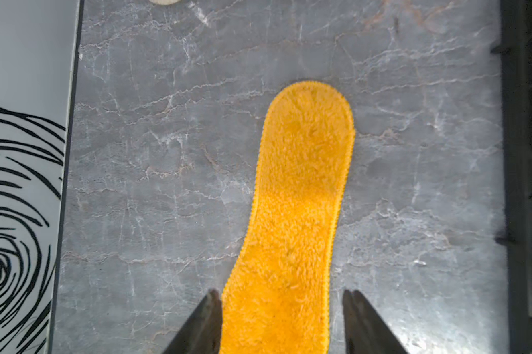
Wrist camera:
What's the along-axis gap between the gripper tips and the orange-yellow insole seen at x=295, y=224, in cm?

About 7.8 cm.

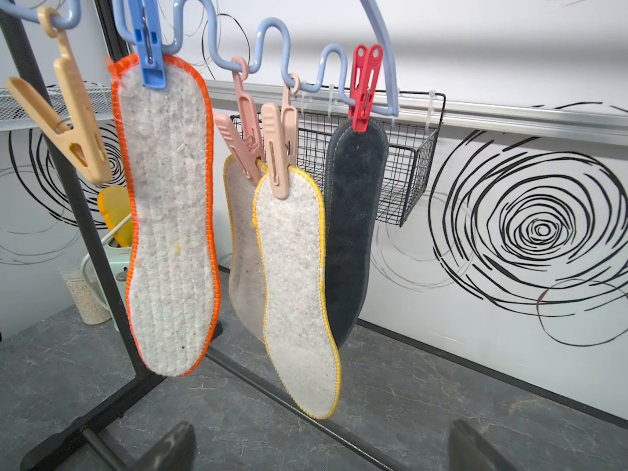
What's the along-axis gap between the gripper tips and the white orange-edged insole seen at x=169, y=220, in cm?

About 11.3 cm.

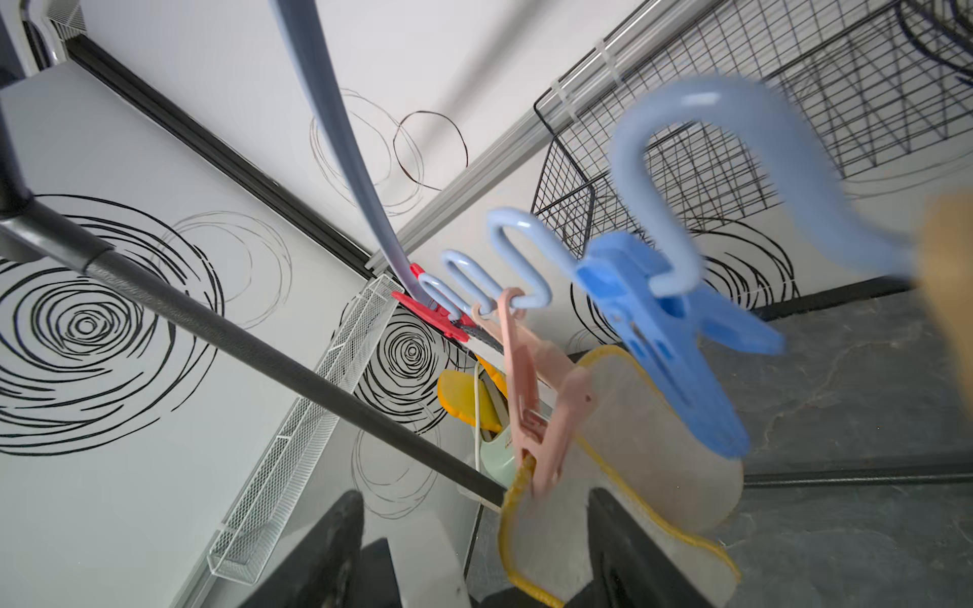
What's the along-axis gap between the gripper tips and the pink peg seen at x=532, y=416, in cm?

About 4.2 cm.

